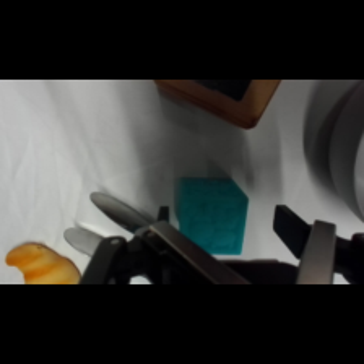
Prompt: Ranking point 99,254 and the grey bowl at pixel 337,147 by distance from the camera, which comes out farther?
A) the grey bowl at pixel 337,147 B) point 99,254
Response: A

Prompt: Find the distance between the brown block at pixel 219,99 and the camera.
A) 65 millimeters B) 99 millimeters C) 150 millimeters D) 227 millimeters
Response: C

Prompt: Under 320 millimeters from the camera, the blue cube at pixel 212,215?
A) Yes B) No
Response: A

Prompt: Does point 229,138 lie farther from the camera than point 72,252?
A) No B) Yes
Response: A

Prompt: I want to know how far point 155,216 is from the camera.
A) 142 millimeters B) 219 millimeters
Response: B

Prompt: which is deeper point 190,238 or point 309,176
A) point 190,238 B) point 309,176
Response: B

Prompt: camera to point 223,239 distance pls
A) 264 millimeters B) 172 millimeters C) 113 millimeters D) 74 millimeters
Response: B

Prompt: Roughly how far is the blue cube at pixel 212,215 from the grey bowl at pixel 337,147 in the actual scene?
A) 215 millimeters B) 118 millimeters
Response: B

